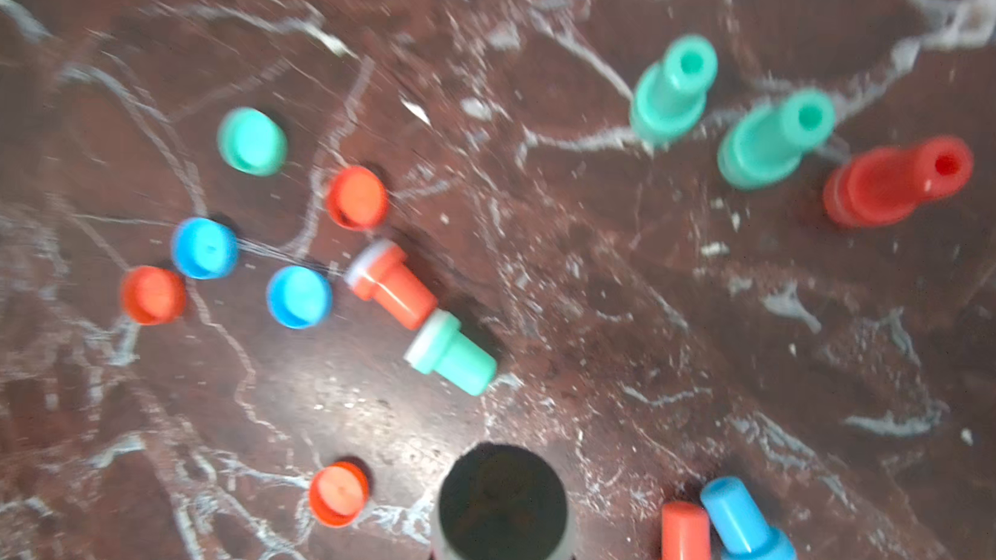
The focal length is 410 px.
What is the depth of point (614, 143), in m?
0.179
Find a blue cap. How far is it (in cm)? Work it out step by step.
Location: (299, 288)
Opposite edges: (267, 297), (331, 297)
Span in the image = 331 - 267 = 64 px
Real span ≈ 3.0 cm
Distance = focal length · real span / span in the image = 410 · 3.0 / 64 = 19.2 cm
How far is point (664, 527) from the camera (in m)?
0.172
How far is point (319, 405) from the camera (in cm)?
19.7
